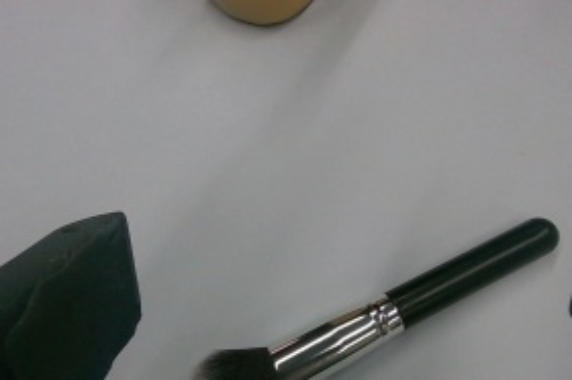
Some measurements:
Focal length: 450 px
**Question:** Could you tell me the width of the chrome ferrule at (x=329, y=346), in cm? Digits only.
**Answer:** 1.7

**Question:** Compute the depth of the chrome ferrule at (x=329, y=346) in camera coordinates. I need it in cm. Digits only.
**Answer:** 16.7

